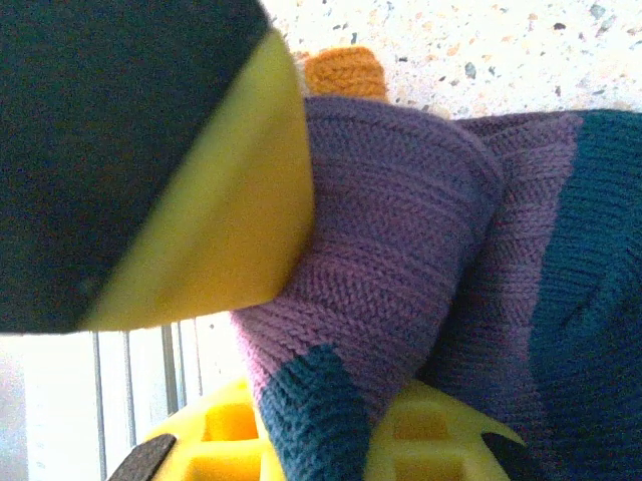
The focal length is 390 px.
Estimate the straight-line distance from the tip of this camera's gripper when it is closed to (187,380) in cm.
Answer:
9.3

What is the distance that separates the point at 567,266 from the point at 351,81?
5.7 centimetres

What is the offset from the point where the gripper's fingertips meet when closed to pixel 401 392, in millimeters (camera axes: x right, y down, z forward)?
(14, -6, -16)

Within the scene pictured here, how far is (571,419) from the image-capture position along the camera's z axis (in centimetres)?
8.0

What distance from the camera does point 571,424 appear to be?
8.0cm

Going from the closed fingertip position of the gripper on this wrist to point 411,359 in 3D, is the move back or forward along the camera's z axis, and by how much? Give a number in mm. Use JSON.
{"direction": "back", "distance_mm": 26}

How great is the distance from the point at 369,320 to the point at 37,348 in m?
0.26

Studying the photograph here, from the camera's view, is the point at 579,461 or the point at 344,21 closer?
the point at 579,461

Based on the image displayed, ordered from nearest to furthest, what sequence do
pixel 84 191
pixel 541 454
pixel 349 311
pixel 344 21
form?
pixel 84 191, pixel 349 311, pixel 541 454, pixel 344 21

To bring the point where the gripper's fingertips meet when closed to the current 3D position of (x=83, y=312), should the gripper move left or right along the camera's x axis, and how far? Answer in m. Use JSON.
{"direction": "left", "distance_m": 0.023}

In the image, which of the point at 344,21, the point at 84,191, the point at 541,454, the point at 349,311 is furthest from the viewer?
the point at 344,21

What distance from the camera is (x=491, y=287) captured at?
84 mm

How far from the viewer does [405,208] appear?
2.55 inches

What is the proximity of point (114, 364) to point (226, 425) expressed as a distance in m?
0.15

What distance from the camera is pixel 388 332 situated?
0.06 m

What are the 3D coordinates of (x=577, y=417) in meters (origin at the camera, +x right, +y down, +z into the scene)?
(0.052, 0.035, 0.079)

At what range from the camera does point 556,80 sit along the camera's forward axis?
0.290ft

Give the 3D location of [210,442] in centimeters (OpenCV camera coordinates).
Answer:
(-1.8, 3.1, 6.1)

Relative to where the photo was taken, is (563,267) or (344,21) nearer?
(563,267)

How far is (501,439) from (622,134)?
6.1 centimetres

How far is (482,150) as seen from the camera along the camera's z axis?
7.1cm

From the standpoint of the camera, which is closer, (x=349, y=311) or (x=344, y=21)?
(x=349, y=311)

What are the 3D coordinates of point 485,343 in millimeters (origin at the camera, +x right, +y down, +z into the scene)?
(36, 22, 86)

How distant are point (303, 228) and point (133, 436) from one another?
17.5cm

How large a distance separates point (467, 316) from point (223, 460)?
5.7 centimetres

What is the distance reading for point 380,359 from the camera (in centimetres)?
6.2

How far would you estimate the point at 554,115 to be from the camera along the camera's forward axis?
8.3 cm
